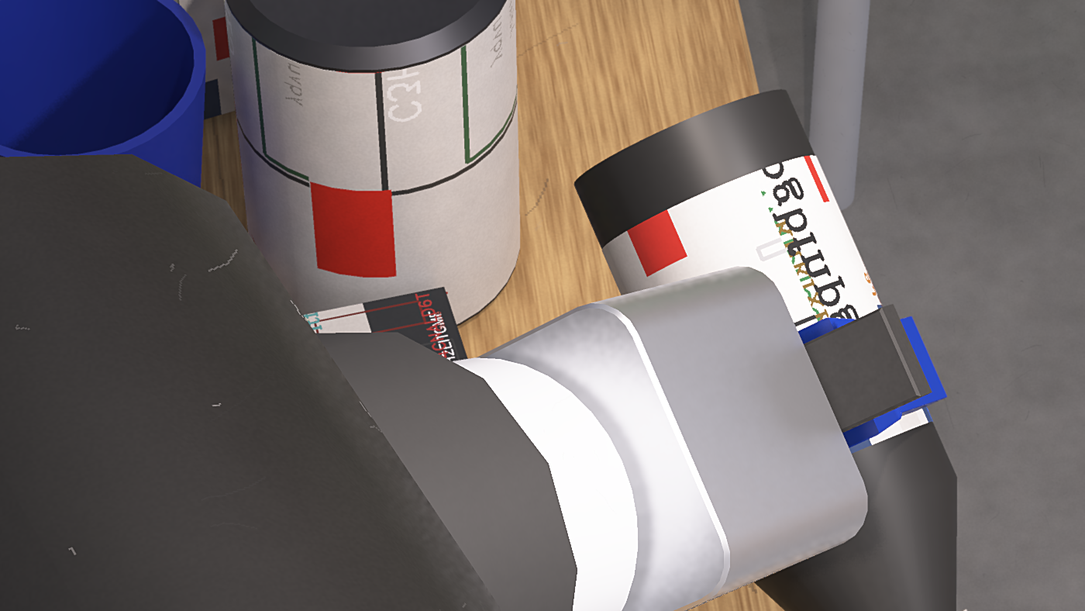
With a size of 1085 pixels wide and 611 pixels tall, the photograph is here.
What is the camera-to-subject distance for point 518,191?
94.8 cm

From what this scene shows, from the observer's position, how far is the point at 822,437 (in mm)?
645

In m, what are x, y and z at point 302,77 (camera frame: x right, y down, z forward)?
(-0.059, -0.056, 0.875)

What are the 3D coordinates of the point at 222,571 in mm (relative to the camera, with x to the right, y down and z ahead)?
(-43, 36, 476)

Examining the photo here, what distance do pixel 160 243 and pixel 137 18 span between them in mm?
396

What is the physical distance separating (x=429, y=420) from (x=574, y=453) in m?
0.050

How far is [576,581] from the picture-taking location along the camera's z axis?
59.2 cm

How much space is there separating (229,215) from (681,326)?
3.94 inches

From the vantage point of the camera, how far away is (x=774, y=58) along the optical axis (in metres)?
2.105

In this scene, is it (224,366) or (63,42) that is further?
(63,42)

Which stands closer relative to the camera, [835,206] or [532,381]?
[532,381]

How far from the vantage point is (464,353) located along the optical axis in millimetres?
912

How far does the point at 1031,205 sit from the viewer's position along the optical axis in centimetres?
202.3

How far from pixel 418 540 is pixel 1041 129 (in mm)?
1597

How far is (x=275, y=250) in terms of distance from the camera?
935 millimetres

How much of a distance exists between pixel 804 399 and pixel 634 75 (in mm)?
382

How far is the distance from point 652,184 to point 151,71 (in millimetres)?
249

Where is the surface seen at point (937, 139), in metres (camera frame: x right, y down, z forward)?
(0.230, -0.096, 2.059)

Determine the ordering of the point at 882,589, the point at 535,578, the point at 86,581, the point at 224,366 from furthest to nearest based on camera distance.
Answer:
the point at 882,589 > the point at 535,578 > the point at 224,366 > the point at 86,581

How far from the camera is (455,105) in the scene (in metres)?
0.888

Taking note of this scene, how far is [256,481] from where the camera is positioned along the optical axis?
0.491 m

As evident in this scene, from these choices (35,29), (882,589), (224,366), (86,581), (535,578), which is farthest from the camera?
(35,29)
